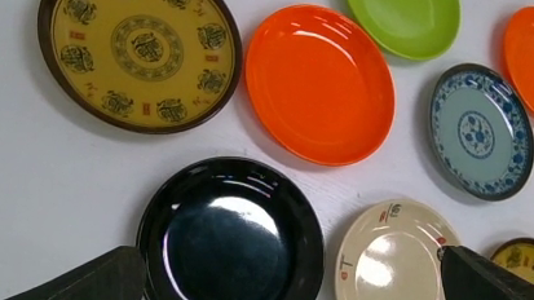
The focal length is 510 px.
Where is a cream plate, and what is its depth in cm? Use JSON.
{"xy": [388, 268], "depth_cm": 46.4}
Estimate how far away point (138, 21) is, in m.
0.39
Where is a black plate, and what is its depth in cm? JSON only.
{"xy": [230, 239], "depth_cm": 39.7}
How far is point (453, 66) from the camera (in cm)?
52.8
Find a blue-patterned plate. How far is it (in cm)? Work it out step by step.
Location: (480, 126)
Opposite edges: (482, 66), (482, 198)
Span in pixels = 198 - 66 = 132 px
Actual span ≈ 14.8 cm
Distance = focal length × actual span / span in pixels = 510 × 14.8 / 132 = 57.2 cm
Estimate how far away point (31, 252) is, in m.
0.34
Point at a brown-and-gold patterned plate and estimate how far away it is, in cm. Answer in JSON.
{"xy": [141, 39], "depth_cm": 39.0}
